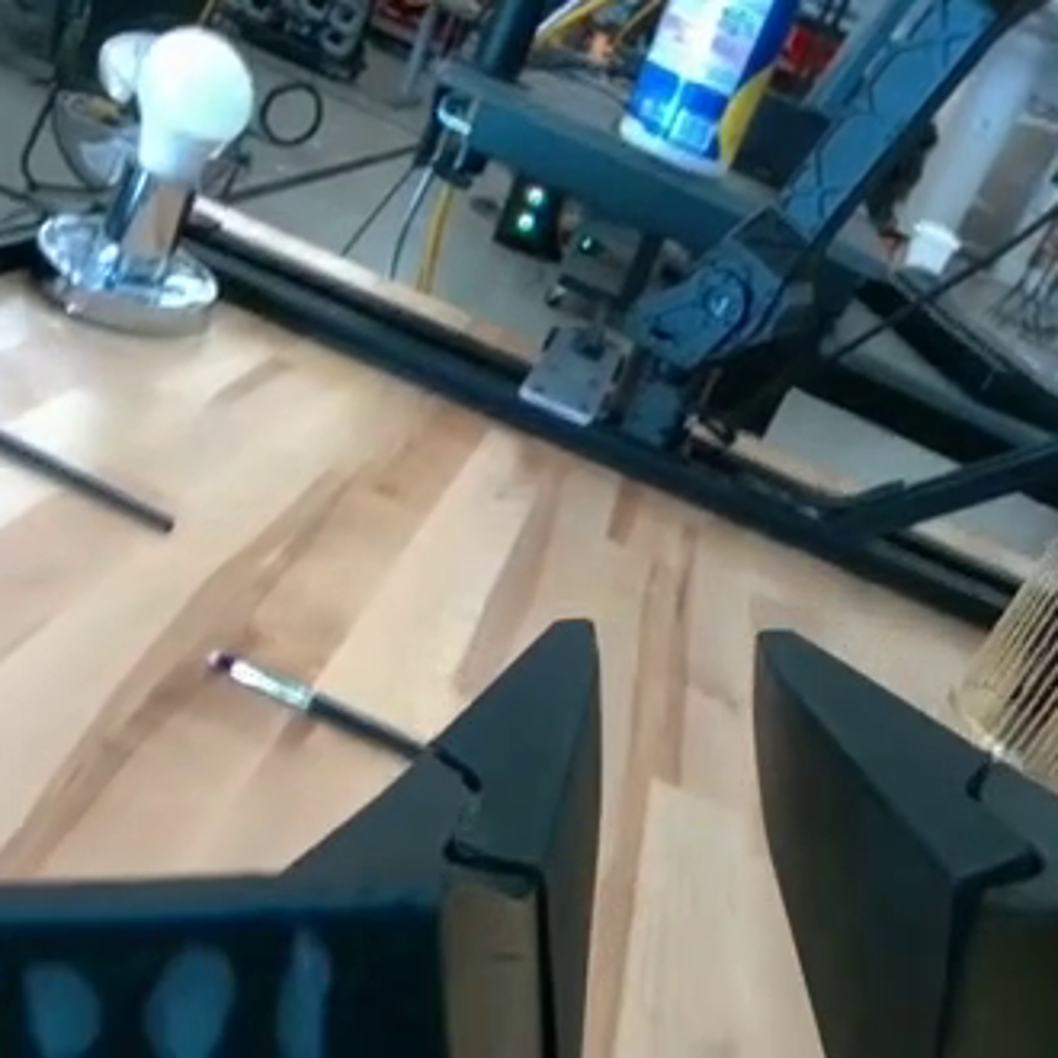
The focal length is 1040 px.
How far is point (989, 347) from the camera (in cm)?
100.4
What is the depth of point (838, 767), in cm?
7.8
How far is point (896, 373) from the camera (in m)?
0.954
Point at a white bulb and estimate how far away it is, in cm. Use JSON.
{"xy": [190, 75], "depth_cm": 52.6}
